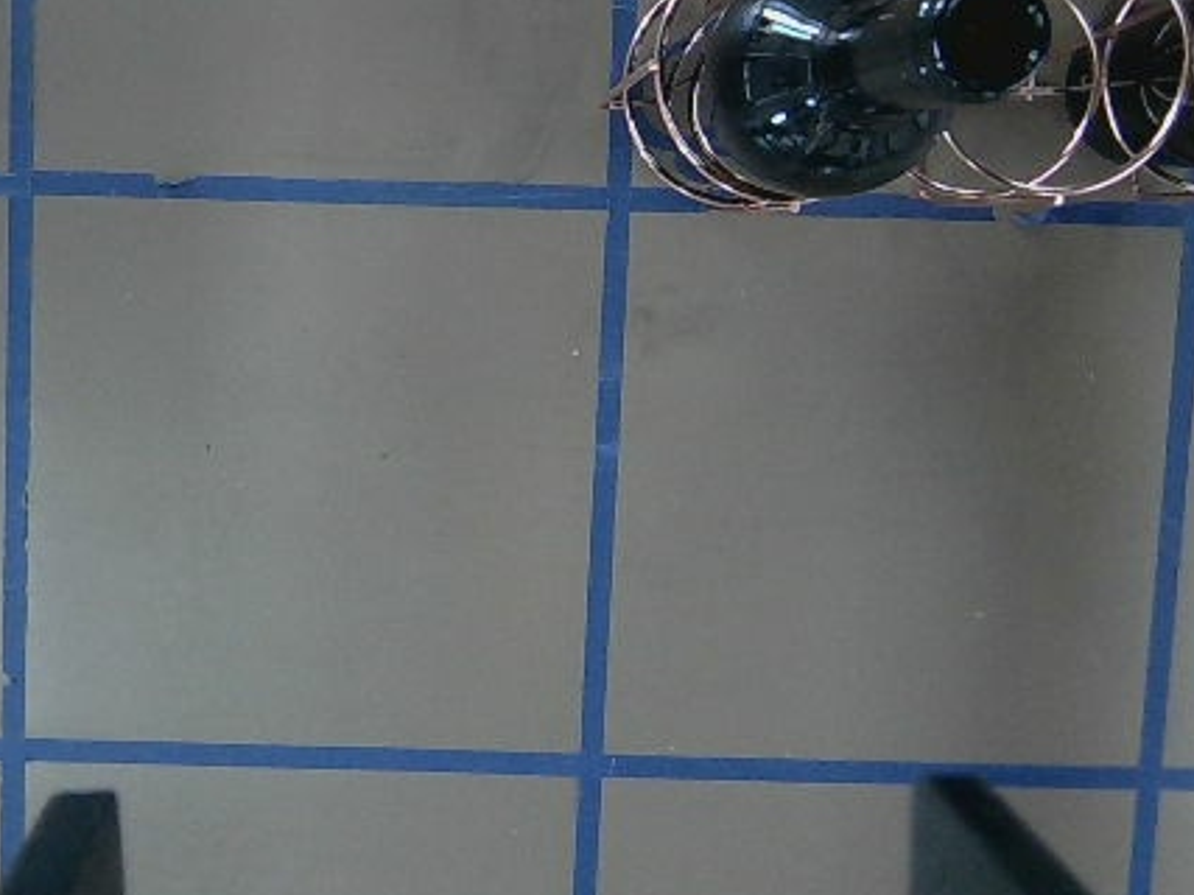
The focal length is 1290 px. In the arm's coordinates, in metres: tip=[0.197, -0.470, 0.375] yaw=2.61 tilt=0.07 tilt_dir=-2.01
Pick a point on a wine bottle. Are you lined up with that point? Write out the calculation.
Wine bottle: pixel (851, 74)
Going straight down, the gripper lands at: (451, 449)
Error right in the picture ≈ 0.102 m
Error up in the picture ≈ 0.118 m
Picture right, in the arm's axes = (cos(yaw), sin(yaw)) = (cos(2.61), sin(2.61)) = (-0.862, 0.507)
Picture up, in the arm's axes = (-sin(yaw), cos(yaw)) = (-0.507, -0.862)
Move = error right · picture right + error up · picture up = 0.102 · (-0.862, 0.507) + 0.118 · (-0.507, -0.862) = (-0.148, -0.050) m
Target = tip + move = (0.197, -0.470) + (-0.148, -0.050) = (0.049, -0.520) m
Length of the move = √((-0.148)² + (-0.050)²) = 0.156 m
Lined up (within 0.02 m)? 0.156 ≥ 0.02, so no
